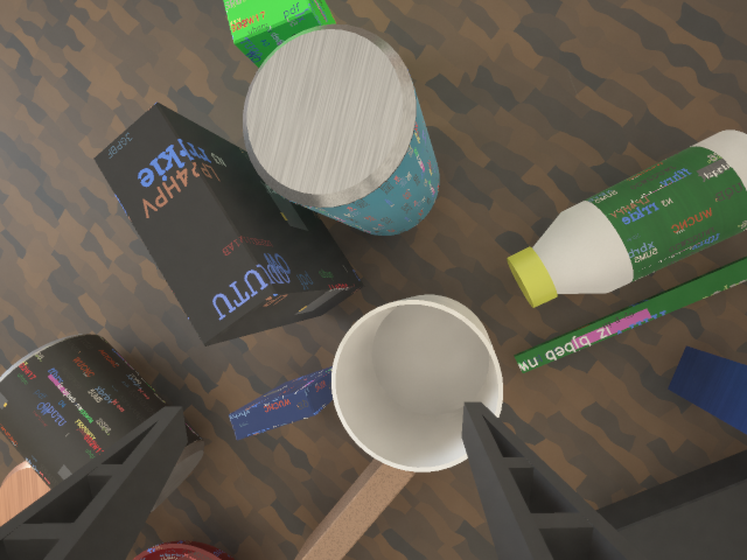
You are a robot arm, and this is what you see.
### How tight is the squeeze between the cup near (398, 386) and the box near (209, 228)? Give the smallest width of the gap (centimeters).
2.1 cm

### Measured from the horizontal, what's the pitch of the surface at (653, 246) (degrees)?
26°

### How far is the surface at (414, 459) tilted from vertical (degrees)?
0°

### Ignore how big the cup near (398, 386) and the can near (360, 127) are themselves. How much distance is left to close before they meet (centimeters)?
3.9 cm

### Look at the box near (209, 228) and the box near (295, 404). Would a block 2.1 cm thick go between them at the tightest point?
yes

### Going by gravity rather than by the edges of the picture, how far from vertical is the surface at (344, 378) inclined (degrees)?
0°

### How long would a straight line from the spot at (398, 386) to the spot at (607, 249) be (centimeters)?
14.1 cm

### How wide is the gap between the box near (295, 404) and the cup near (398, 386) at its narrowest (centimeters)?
1.3 cm

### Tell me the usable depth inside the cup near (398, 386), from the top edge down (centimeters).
7.3 cm

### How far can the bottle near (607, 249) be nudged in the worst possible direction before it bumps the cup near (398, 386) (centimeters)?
2.8 cm

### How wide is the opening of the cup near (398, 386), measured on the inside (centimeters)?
7.3 cm

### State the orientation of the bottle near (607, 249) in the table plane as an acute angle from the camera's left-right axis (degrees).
27°

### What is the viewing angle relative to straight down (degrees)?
13°

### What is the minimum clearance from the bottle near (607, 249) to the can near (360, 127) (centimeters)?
5.2 cm

